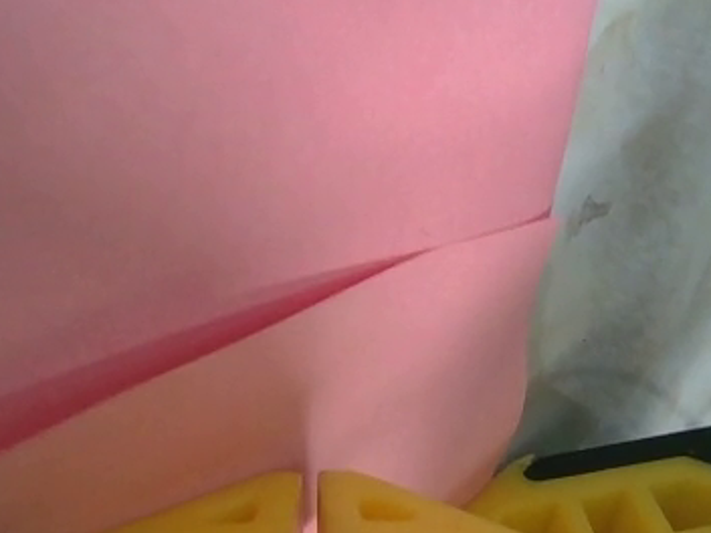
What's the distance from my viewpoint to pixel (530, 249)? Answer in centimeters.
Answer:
Around 11.6 cm
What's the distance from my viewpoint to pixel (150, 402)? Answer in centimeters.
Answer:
Around 7.2 cm
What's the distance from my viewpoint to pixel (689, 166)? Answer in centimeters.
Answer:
Around 15.5 cm
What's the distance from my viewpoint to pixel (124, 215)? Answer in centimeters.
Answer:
Around 6.3 cm
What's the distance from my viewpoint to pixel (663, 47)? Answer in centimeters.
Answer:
Around 12.7 cm
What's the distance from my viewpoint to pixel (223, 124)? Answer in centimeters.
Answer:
Around 6.6 cm
